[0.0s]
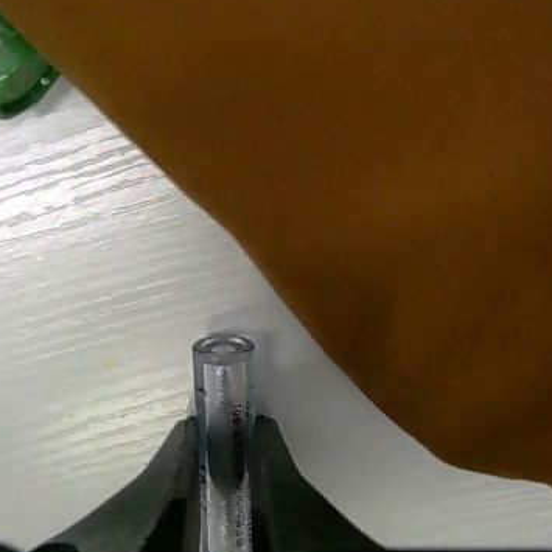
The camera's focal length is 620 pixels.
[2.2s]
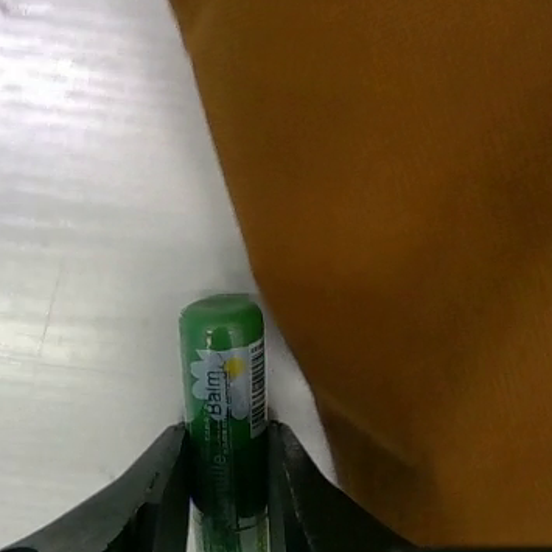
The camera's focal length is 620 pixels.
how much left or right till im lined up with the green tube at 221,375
Left: 0.001 m
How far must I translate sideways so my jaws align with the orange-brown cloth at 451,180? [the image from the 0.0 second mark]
Right: 0.041 m
